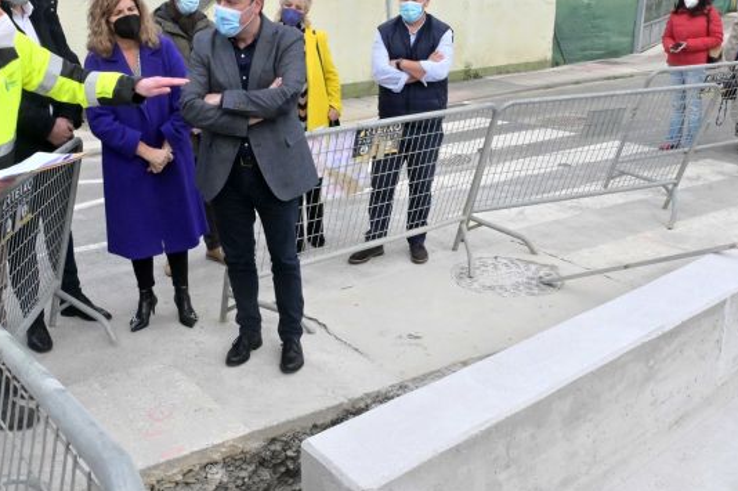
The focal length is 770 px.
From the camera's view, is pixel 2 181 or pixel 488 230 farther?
pixel 488 230

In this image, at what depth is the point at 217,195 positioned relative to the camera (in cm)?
358

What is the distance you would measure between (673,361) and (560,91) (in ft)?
32.6

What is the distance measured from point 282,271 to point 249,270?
18cm

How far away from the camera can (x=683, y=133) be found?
641 centimetres

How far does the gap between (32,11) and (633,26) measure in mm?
15154

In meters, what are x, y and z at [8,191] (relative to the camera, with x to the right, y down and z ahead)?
(-1.45, -0.22, 3.00)

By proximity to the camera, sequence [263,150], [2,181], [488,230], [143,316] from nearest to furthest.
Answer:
[2,181] → [263,150] → [143,316] → [488,230]

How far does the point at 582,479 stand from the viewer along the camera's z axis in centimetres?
324

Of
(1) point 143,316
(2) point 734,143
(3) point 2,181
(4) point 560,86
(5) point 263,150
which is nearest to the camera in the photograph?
(3) point 2,181

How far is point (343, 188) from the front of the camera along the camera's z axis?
15.5 feet

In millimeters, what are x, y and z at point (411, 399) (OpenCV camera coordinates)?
(148, 550, 2805)

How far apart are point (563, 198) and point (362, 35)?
23.9 feet

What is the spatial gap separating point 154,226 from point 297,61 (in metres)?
1.19

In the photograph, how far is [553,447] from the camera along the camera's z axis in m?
3.03

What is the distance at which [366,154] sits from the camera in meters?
4.73

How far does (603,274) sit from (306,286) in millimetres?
2008

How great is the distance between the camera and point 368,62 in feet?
41.3

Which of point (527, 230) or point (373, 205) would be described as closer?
point (373, 205)

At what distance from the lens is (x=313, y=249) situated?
4.77 m

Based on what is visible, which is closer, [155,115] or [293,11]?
[155,115]

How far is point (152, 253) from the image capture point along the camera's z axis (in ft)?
13.1

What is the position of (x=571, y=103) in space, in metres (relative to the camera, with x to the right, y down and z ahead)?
(1.43, -1.01, 5.61)
